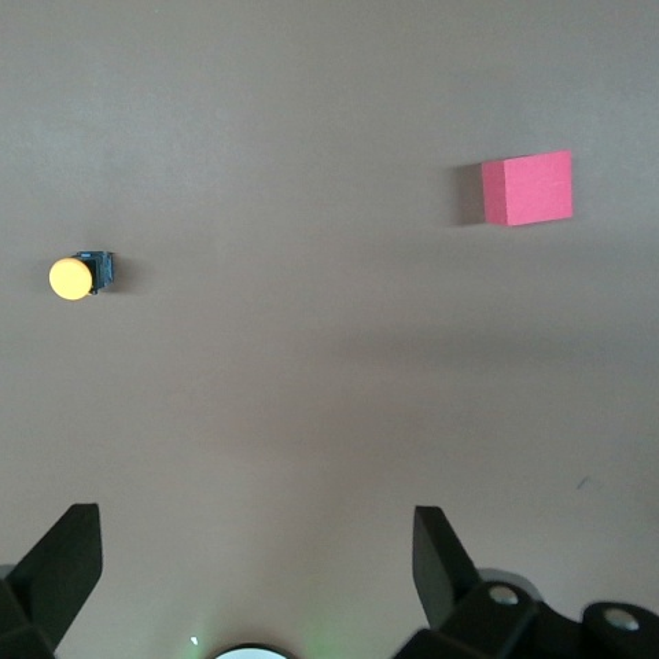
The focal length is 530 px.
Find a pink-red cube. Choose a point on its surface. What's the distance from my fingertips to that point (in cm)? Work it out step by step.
Where the fingertips would meet: pixel (256, 536), depth ≈ 16.4 cm
Pink-red cube: pixel (527, 188), depth ≈ 47.6 cm
Forward = object depth - fingertip depth = 47.6 - 16.4 = 31.2 cm
Right of the fingertips ≈ 22.4 cm
Down from the fingertips ≈ -19.4 cm
Total distance = √(forward² + right² + down²) = √(31.2² + 22.4² + (-19.4)²) = 43.0 cm
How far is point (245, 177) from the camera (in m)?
0.535
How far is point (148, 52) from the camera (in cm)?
50.5
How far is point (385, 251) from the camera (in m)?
0.552
